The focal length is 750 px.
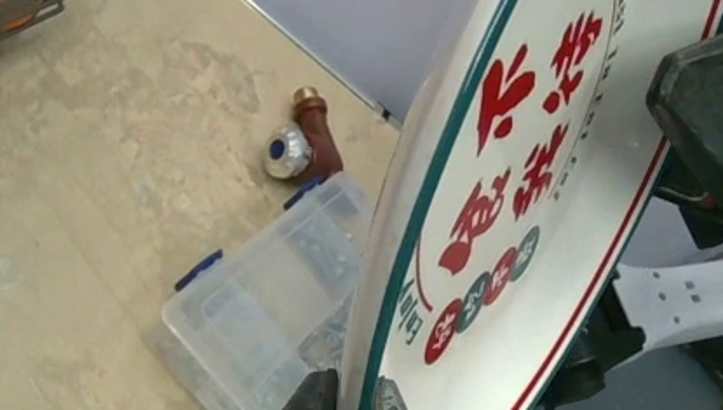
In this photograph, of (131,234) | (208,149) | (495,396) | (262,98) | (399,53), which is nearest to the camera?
(495,396)

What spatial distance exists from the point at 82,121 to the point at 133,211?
0.067 metres

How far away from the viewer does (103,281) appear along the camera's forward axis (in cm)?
42.8

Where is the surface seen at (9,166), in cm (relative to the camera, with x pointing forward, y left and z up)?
(42.8, 19.6, 2.1)

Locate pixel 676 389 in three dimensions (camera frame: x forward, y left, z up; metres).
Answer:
(0.828, -0.360, -0.211)

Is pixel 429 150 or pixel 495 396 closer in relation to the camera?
pixel 429 150

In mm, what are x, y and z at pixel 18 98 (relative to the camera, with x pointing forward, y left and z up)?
(457, 203, 62)

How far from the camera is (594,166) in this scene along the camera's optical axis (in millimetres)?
220

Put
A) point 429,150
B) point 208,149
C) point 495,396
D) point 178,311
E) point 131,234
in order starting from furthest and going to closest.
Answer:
point 208,149
point 131,234
point 178,311
point 495,396
point 429,150

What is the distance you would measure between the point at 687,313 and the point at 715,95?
13.06 inches

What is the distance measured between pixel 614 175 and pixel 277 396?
0.264m

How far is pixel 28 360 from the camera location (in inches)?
14.84

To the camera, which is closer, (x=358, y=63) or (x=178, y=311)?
(x=178, y=311)

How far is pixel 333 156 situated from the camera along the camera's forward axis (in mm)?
586

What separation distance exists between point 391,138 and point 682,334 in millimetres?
320

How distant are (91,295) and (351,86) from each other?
0.402 m

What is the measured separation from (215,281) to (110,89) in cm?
16.4

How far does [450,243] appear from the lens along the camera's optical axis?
0.168 metres

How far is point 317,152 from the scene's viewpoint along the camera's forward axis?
0.569 meters

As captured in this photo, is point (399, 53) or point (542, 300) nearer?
point (542, 300)

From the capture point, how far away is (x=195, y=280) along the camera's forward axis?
422 mm

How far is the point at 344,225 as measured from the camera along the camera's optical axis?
53.4 cm

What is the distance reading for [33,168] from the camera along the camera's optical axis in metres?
0.439
